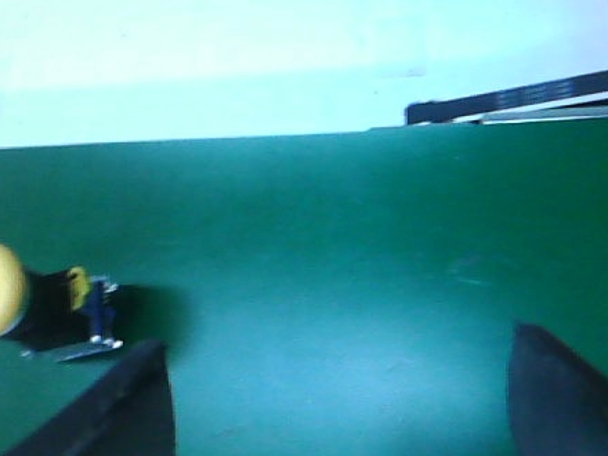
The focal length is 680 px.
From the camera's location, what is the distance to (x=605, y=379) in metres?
0.090

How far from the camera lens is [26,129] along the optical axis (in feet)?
1.467

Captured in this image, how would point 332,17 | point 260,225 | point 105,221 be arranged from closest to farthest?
point 260,225, point 105,221, point 332,17

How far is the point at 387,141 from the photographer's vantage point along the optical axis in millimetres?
295

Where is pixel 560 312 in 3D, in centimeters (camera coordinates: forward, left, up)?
(25.5, -9.7, -3.2)

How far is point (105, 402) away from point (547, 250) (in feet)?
0.687

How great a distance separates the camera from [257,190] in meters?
0.305

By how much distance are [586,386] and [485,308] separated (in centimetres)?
17.7

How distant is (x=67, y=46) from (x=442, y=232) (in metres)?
0.308

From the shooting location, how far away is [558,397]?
3.60 inches

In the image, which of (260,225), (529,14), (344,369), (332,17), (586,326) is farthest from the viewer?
(332,17)

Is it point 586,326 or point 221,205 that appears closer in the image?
point 586,326

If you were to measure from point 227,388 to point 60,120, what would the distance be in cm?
24.2

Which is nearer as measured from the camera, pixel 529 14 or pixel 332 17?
pixel 529 14

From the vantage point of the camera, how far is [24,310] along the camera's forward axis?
225 millimetres

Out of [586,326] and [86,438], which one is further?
[586,326]

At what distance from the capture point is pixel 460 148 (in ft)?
0.933

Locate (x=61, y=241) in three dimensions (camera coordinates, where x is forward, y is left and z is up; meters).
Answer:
(0.326, 0.113, -0.006)

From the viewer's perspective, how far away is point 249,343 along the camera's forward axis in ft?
0.937

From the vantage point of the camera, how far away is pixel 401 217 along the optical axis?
283mm

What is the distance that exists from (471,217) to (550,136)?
1.85 inches

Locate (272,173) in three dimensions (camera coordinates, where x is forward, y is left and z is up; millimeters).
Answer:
(306, 14, 25)

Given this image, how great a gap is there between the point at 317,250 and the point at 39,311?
11.0cm
